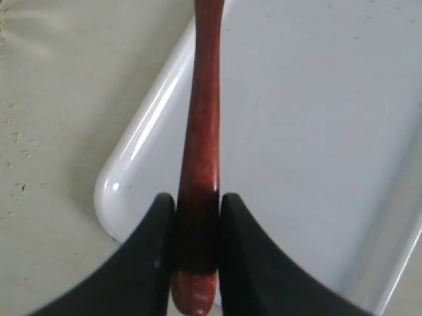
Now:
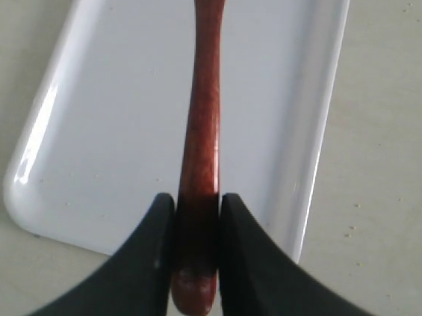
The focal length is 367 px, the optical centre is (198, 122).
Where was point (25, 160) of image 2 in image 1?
[120, 164]
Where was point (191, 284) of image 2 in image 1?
moved
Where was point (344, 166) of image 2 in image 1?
out of view
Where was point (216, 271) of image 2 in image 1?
on the gripper
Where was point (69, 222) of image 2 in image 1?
hidden
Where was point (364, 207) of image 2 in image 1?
out of view
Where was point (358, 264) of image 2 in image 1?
out of view
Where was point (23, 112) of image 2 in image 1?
[126, 115]
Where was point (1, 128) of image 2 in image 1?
[103, 126]
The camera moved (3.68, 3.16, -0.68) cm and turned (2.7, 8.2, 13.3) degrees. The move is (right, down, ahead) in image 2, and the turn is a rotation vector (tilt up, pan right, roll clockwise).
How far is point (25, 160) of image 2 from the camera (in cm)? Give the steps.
In image 1: (120, 164)
Lens distortion: small
With the camera's turn undone = (120, 164) rotated by (-2.7, -8.2, -13.3) degrees = (77, 208)
Disparity in x = 77 − 25 = 52 px
Pixels from centre = 77 − 198 = -121 px
Depth = (focal length × move right − pixels from centre × move ahead) / disparity = (367 × 3.68 − (-121) × (-0.68)) / 52 = (1350.56 − 82.28) / 52 = 1268.28 / 52 = 24.4 cm
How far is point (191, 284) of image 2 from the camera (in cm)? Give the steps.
In image 1: it moved, so can't triangulate
Depth by eye ≈ 10.0 cm
